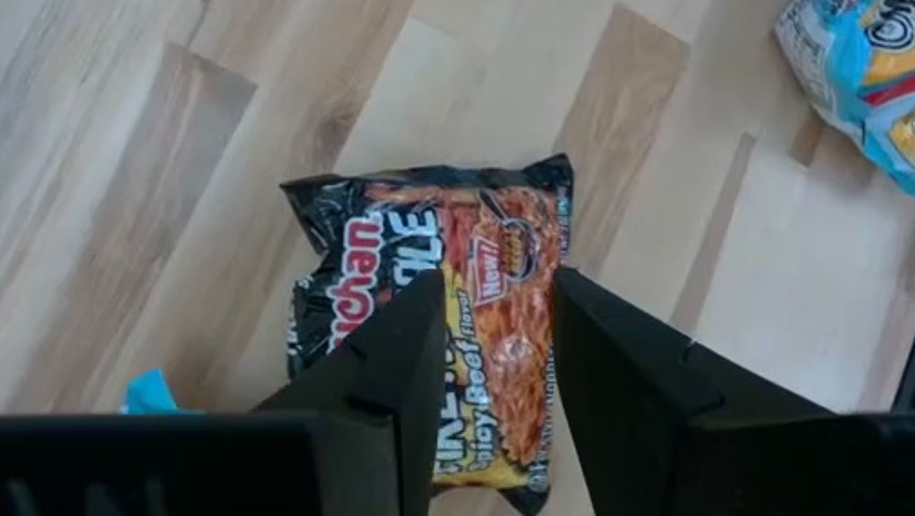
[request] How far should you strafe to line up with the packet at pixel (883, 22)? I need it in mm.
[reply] 192 millimeters right
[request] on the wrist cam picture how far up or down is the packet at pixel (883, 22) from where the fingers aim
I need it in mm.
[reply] 39 millimeters up
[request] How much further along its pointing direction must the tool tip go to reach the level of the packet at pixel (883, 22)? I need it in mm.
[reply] 183 millimeters
